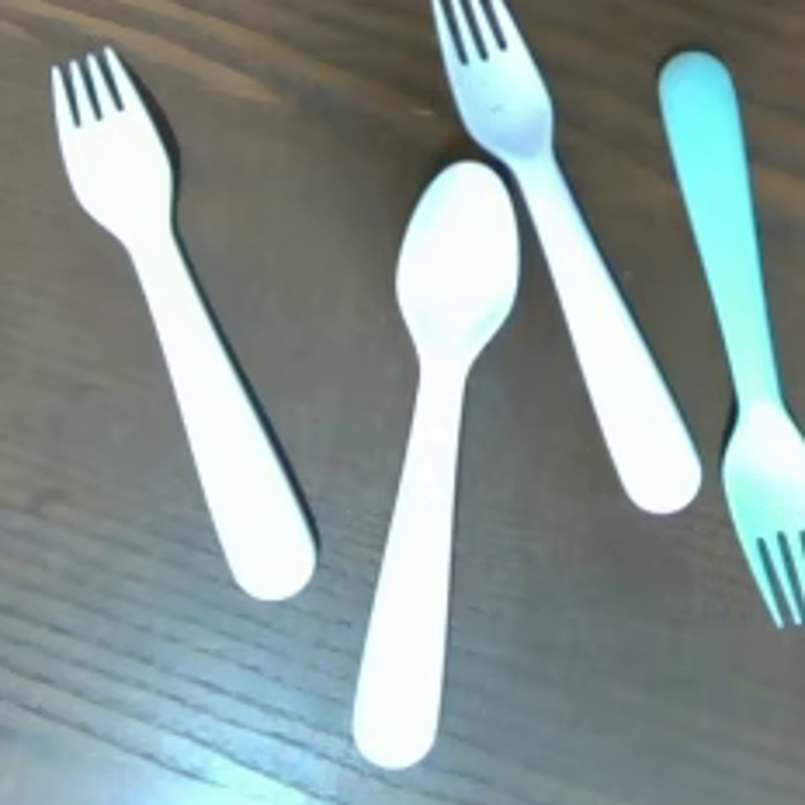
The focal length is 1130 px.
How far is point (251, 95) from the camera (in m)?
0.321
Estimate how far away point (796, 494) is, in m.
0.312
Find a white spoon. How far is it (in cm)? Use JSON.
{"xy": [438, 452], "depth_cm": 30.9}
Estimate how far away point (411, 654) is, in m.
0.300
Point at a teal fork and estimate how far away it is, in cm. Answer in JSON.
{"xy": [751, 355], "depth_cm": 31.8}
